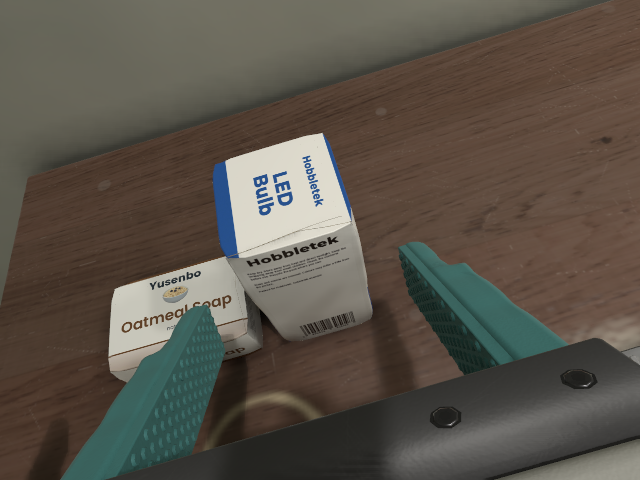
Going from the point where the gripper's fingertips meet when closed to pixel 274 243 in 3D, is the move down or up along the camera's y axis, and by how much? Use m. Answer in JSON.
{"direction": "up", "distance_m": 0.025}

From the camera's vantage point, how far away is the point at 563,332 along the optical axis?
25.1 centimetres

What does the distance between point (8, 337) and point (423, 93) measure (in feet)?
1.283

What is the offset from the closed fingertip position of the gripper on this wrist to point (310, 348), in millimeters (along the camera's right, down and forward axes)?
(-2, 44, 89)

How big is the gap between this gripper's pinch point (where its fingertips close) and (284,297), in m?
0.035

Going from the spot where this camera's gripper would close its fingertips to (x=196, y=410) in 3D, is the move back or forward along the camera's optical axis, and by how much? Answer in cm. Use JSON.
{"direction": "back", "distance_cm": 4.6}

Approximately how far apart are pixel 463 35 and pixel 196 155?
28.0cm

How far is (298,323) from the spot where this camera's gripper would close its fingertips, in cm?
6.9

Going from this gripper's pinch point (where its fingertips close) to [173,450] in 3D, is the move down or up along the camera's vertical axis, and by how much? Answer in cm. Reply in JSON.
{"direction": "down", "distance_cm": 3.2}

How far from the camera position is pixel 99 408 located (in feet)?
0.912

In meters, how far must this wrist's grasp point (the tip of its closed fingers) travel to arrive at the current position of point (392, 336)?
0.104

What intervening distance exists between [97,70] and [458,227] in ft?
1.060

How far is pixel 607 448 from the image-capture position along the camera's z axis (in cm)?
5.2

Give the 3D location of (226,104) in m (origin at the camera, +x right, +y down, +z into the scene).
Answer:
(-0.092, -0.133, 0.413)

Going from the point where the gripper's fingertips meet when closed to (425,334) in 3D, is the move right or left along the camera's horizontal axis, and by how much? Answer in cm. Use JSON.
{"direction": "right", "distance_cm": 7.1}

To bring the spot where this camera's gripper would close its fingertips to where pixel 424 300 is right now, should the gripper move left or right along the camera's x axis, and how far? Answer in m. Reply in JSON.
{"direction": "right", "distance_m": 0.042}

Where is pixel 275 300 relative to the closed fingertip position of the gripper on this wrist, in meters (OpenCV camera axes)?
(-0.018, 0.005, 0.033)

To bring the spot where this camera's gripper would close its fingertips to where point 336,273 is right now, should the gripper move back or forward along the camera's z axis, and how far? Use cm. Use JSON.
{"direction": "forward", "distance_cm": 2.3}

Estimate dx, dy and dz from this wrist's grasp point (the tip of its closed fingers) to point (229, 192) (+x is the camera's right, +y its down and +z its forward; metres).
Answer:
(-0.038, -0.048, 0.014)

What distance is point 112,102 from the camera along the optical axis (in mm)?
384
